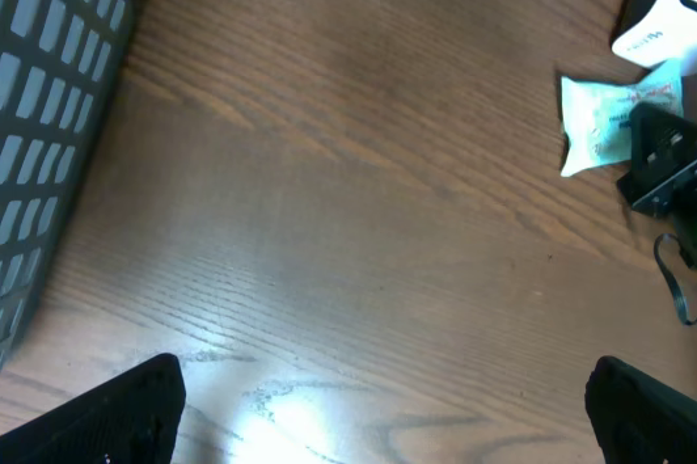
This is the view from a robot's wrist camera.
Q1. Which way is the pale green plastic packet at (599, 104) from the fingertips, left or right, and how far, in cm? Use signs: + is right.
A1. 20.2

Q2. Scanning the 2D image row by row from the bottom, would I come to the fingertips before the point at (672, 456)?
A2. no

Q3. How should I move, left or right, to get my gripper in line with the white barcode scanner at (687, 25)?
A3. right

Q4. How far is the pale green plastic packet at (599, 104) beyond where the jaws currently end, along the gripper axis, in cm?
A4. 33.5

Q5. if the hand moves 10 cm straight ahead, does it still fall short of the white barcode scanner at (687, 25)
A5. yes

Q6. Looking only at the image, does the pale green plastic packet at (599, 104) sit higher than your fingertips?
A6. yes

